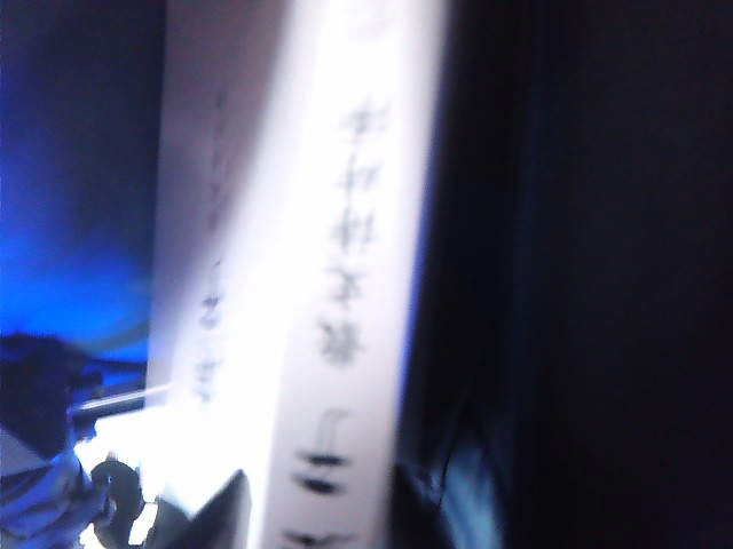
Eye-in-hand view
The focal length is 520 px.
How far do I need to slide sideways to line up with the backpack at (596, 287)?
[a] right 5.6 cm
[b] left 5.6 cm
[a]
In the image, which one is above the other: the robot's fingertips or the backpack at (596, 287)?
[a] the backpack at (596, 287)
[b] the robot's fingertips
[a]
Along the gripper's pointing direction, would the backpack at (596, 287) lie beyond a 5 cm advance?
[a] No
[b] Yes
[a]
